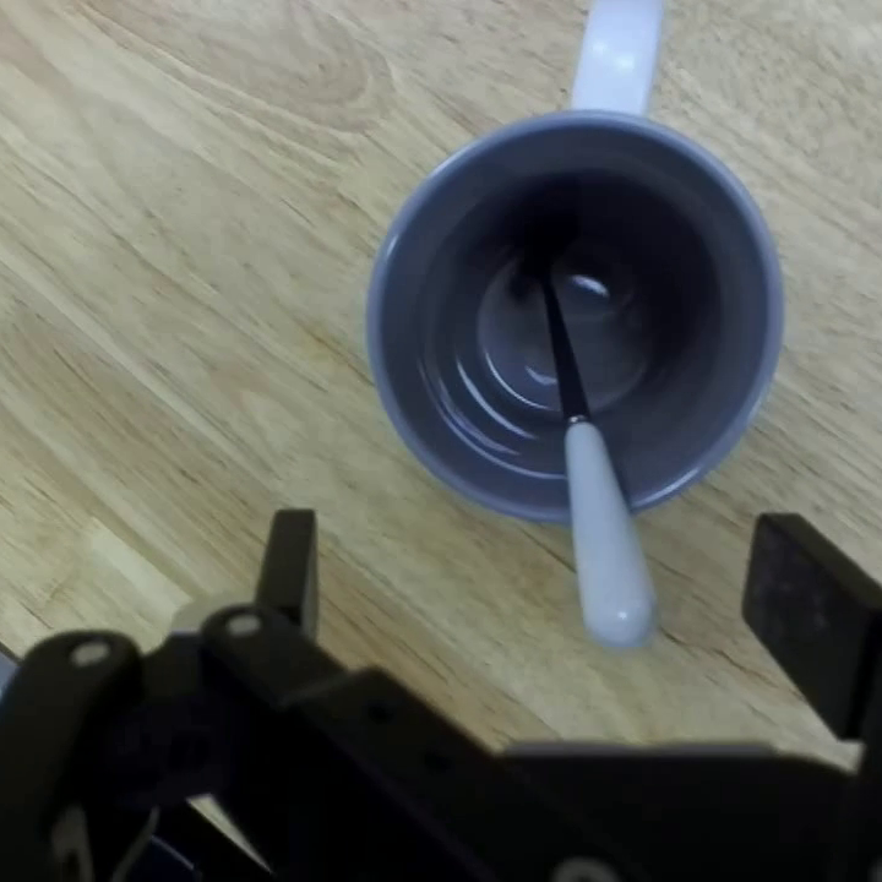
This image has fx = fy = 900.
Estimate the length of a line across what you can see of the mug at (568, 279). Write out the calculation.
Real size ≈ 8.2 cm
Endpoints: (374, 371), (748, 194)
Apparent size = √((748 - 374)² + (371 - 194)²) = 414 px
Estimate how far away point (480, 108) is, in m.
0.30
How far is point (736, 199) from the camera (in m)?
0.17
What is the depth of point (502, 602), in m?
0.32
